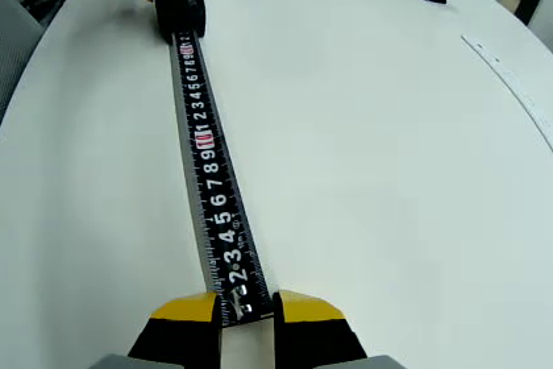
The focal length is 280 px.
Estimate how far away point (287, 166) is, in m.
0.167
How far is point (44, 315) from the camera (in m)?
0.113
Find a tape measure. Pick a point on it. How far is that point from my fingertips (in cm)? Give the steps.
Where the fingertips would meet: pixel (247, 289), depth ≈ 12.5 cm
Tape measure: pixel (233, 273), depth ≈ 12.0 cm
Forward = object depth − fingertip depth = 12.0 − 12.5 = -0.5 cm
Right of the fingertips ≈ -0.7 cm
Down from the fingertips ≈ -1.1 cm
Straight-line distance = √(forward² + right² + down²) = √((-0.5)² + (-0.7)² + (-1.1)²) = 1.4 cm
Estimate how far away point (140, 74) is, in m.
0.218
